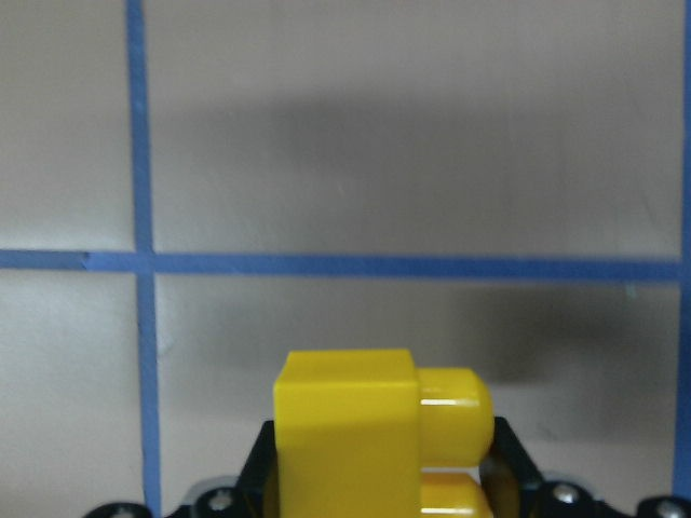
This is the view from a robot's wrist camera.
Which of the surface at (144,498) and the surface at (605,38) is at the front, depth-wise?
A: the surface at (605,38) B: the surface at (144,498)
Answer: A
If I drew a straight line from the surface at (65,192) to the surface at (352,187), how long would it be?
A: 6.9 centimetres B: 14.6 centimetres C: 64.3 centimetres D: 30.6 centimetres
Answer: B
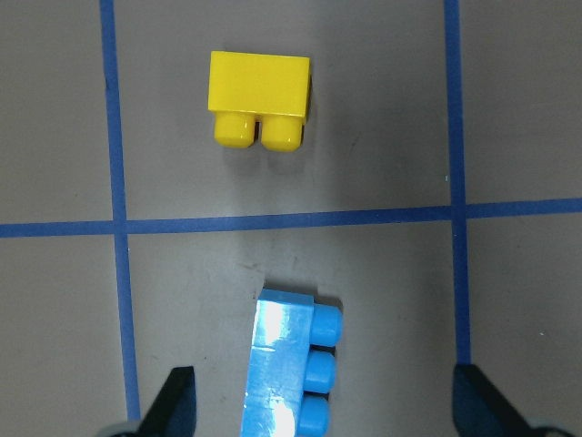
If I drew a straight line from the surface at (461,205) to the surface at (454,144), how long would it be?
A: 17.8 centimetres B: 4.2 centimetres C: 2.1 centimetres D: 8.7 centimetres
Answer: B
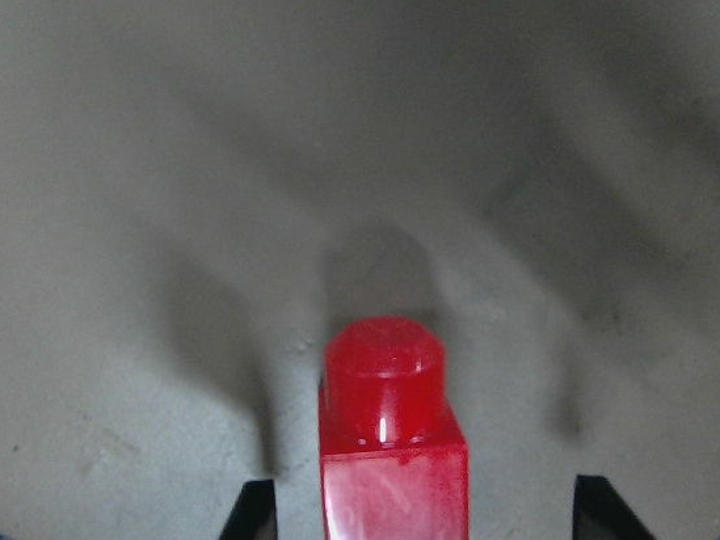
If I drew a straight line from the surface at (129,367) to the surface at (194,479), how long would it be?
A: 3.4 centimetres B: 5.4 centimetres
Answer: A
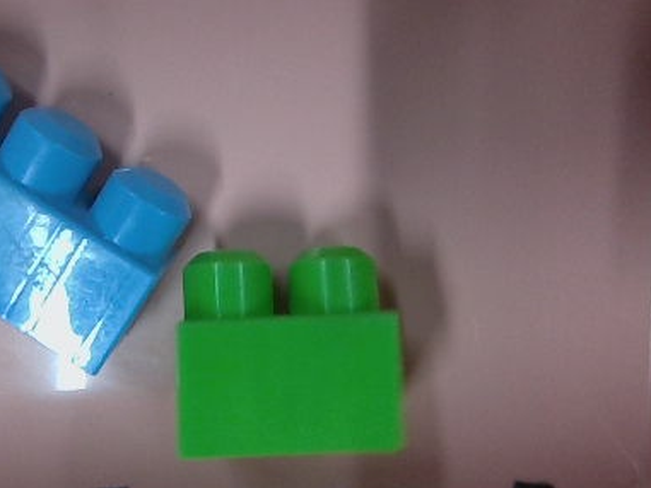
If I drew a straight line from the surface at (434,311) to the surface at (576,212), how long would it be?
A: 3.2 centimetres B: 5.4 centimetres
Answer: B
